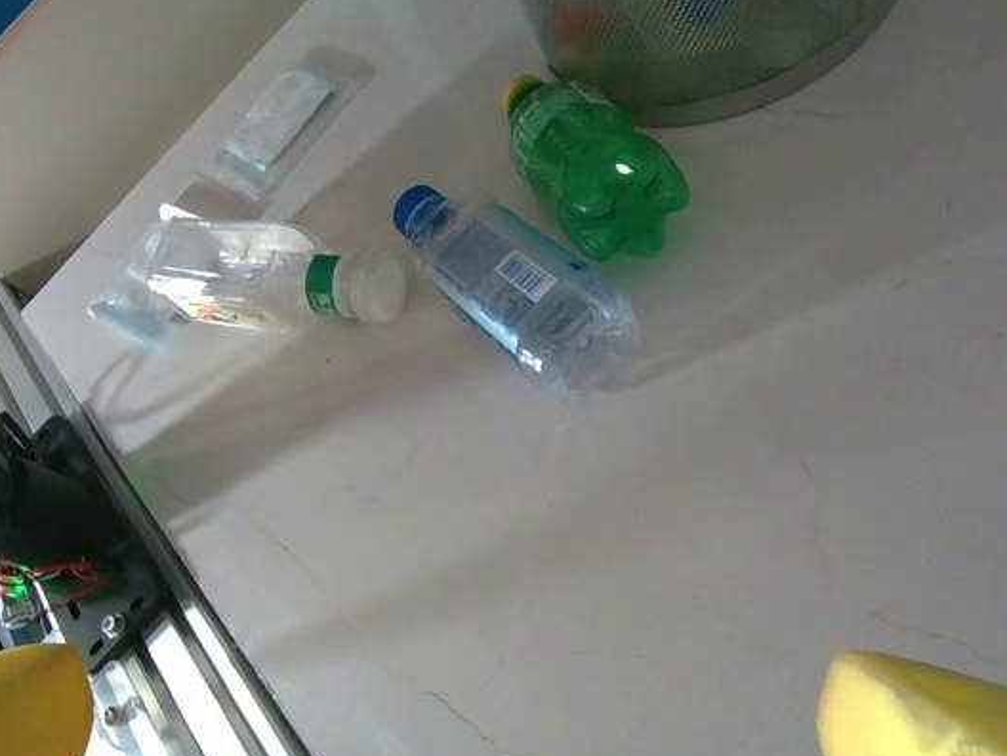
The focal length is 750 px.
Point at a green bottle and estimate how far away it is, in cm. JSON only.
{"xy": [601, 159], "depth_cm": 35.5}
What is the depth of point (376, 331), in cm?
45.9
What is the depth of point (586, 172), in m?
0.36
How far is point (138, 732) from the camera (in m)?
0.41
